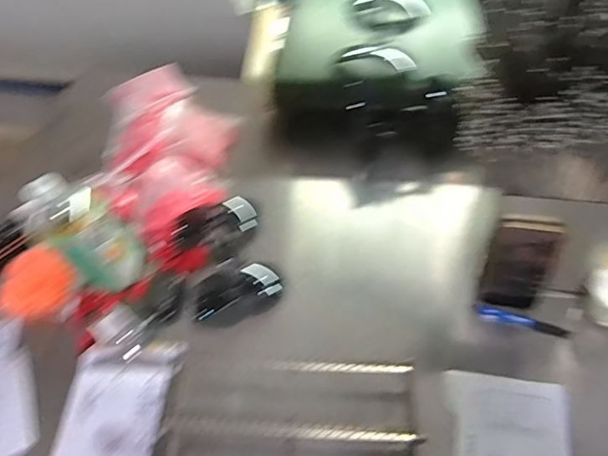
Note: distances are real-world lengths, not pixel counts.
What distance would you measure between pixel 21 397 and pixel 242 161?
0.545 metres

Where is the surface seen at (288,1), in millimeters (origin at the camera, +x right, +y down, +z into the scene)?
(-31, -446, 912)

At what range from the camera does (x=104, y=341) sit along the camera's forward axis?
693mm

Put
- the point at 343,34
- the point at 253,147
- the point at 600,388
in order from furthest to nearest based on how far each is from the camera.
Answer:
the point at 253,147
the point at 343,34
the point at 600,388

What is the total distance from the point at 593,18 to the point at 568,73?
5.9cm

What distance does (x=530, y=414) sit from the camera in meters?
0.577

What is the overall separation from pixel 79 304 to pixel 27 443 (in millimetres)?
190

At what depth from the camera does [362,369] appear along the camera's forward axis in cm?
58.3

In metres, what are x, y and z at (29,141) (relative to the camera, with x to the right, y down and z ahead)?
(-0.738, -0.235, 1.287)

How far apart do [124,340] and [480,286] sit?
52.1 centimetres

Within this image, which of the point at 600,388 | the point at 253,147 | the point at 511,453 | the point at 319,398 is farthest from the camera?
the point at 253,147

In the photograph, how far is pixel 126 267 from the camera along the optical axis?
73.8 cm

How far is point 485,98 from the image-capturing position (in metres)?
0.441

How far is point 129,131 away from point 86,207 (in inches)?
12.90

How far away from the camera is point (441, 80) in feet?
2.554

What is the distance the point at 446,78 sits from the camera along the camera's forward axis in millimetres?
778

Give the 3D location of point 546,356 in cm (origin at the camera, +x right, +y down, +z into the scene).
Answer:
(40.2, 21.0, 78.4)

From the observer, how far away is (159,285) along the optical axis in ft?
2.416

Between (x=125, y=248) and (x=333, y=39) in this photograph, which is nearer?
(x=125, y=248)

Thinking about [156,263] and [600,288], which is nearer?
[600,288]

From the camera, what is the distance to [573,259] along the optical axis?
0.685m

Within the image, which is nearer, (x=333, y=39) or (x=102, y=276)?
(x=102, y=276)

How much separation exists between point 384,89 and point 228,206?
33.7 centimetres
